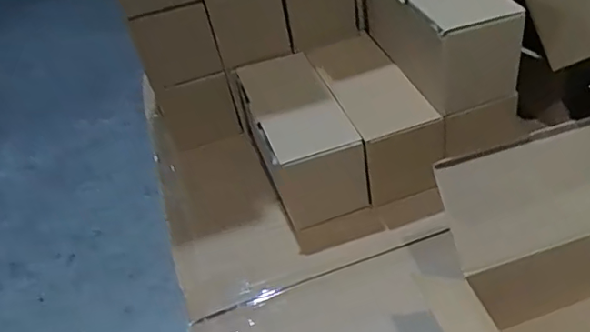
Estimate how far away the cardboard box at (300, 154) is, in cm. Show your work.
Edges: (272, 60), (352, 240)
True size ≈ 23.3 cm
Apparent size = sqrt((352 - 272)^2 + (240 - 60)^2) = 197 px
Focal length ≈ 570 px
Depth = focal length * true size / apparent size = 570 * 23.3 / 197 = 67.4 cm
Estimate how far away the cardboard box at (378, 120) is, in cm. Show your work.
Edges: (351, 38), (420, 193)
True size ≈ 20.5 cm
Apparent size = sqrt((420 - 351)^2 + (193 - 38)^2) = 170 px
Depth = focal length * true size / apparent size = 570 * 20.5 / 170 = 68.7 cm
